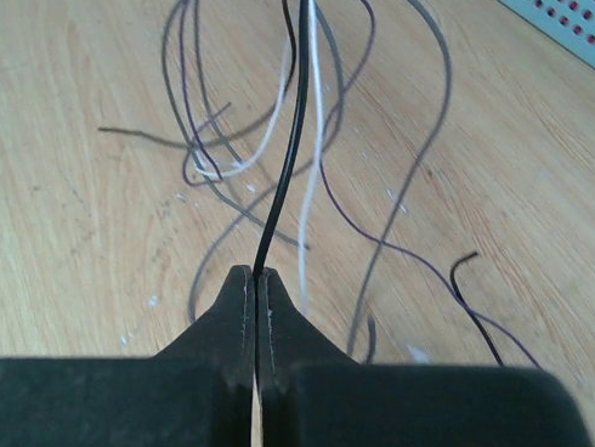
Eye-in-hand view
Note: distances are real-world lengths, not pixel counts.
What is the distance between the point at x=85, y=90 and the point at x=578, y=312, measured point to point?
40.2 centimeters
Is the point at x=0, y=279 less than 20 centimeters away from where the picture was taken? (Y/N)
N
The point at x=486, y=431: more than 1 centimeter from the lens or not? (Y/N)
Y
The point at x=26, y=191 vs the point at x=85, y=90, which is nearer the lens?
the point at x=26, y=191
